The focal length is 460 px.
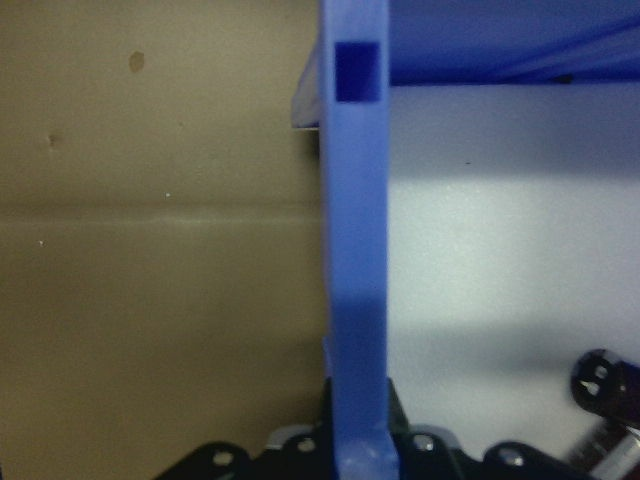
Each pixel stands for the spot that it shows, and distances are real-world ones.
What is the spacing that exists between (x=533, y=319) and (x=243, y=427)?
0.168 meters

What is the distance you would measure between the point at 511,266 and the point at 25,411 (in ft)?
0.886

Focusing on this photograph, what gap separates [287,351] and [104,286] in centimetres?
10.1

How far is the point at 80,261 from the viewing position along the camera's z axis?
0.776ft

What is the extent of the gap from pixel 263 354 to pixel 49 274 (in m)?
0.118

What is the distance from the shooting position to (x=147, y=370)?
248mm

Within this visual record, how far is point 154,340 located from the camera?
24.5 centimetres

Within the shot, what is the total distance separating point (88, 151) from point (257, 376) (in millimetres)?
145

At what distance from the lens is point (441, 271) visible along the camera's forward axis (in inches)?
9.38

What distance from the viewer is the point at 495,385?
0.821 ft

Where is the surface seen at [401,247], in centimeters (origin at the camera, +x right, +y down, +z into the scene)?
(3.9, 0.4, 23.5)

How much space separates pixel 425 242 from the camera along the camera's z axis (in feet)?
0.772

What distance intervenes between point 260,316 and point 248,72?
4.89 inches

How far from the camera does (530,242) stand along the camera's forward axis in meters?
0.239

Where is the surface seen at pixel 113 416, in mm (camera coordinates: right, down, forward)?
(-115, 97, 251)

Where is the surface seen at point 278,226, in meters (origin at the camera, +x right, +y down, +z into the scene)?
(-0.023, -0.007, 0.238)

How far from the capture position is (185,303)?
24.2cm

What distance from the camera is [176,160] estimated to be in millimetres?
232
